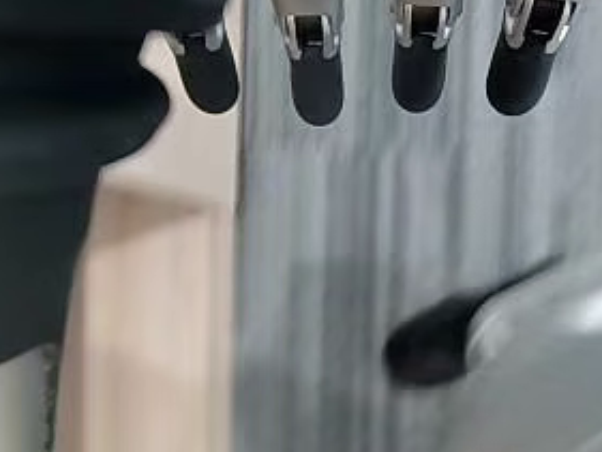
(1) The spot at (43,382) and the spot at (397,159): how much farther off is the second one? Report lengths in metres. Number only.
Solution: 0.546
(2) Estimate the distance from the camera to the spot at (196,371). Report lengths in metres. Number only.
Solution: 0.579
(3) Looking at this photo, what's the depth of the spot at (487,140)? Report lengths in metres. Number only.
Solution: 0.600
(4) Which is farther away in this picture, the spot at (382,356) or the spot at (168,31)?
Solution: spot at (382,356)
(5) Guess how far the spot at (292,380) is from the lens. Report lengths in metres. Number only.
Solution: 0.630
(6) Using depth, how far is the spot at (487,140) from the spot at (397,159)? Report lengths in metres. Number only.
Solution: 0.079
